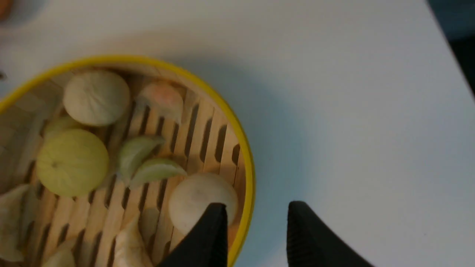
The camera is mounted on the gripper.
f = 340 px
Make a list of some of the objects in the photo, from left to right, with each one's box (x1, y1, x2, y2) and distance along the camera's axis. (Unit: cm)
- bamboo steamer basket: [0, 56, 255, 267]; 29.1 cm
- beige dumpling: [0, 185, 29, 262]; 25.7 cm
- white round dumpling: [63, 70, 130, 126]; 25.8 cm
- beige dumpling: [114, 214, 153, 267]; 24.8 cm
- beige dumpling: [136, 81, 183, 125]; 28.2 cm
- white round dumpling: [169, 173, 238, 235]; 23.4 cm

